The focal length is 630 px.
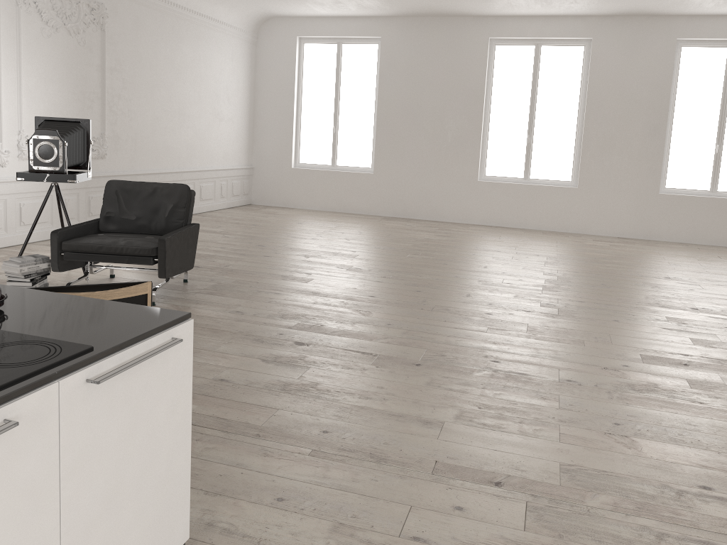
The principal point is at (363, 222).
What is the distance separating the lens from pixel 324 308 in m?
5.45

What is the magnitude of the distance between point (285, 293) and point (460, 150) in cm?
678

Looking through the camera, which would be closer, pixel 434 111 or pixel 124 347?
pixel 124 347

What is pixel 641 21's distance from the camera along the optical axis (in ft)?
35.1

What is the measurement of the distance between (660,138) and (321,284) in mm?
7443

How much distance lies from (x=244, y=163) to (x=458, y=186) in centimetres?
436

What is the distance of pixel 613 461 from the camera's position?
3.01m

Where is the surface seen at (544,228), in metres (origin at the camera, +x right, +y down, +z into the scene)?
(3.34, 0.12, 11.54)

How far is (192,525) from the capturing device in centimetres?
235

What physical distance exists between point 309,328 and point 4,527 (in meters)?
3.52

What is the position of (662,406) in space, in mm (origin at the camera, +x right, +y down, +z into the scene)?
(1766, 1089, 3714)

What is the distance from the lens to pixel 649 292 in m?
6.81

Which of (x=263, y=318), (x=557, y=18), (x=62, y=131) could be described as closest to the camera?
(x=263, y=318)

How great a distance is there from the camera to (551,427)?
3.35 meters

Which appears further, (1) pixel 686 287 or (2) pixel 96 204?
(2) pixel 96 204

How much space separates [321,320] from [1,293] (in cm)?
328

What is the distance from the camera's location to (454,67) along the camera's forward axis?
38.4 ft

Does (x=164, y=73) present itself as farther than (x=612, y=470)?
Yes

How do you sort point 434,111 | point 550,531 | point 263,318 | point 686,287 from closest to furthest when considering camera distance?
point 550,531 → point 263,318 → point 686,287 → point 434,111

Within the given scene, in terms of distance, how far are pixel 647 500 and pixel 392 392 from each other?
1.47m

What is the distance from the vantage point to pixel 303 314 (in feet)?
17.1

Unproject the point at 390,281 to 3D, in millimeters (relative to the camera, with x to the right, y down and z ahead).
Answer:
(289, 625, 6640)

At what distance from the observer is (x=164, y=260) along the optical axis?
515 cm
